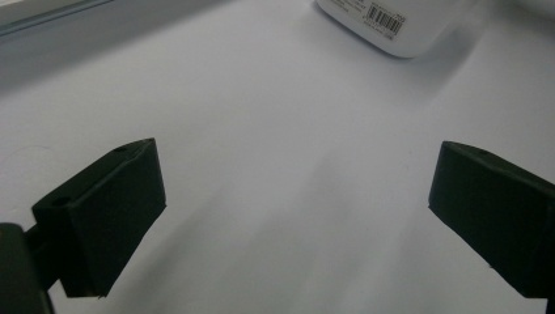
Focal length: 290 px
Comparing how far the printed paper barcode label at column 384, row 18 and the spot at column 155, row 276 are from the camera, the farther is the printed paper barcode label at column 384, row 18.
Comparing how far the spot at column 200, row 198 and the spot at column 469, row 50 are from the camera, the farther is the spot at column 469, row 50.
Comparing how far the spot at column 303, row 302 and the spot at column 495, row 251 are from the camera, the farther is the spot at column 303, row 302.
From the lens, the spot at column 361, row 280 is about 5 in away.
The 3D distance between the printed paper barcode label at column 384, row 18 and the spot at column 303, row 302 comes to 7 in.
